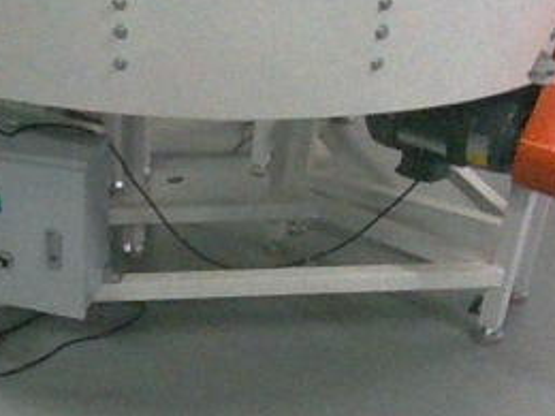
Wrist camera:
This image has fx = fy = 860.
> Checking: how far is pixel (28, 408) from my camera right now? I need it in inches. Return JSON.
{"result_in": 62.6}
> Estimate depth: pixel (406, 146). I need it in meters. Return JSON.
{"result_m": 1.745}
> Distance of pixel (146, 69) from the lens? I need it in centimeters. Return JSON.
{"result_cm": 130.0}
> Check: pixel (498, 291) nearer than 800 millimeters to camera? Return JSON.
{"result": false}
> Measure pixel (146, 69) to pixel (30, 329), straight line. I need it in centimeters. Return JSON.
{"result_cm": 78.8}
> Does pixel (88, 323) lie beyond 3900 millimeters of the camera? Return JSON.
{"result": false}
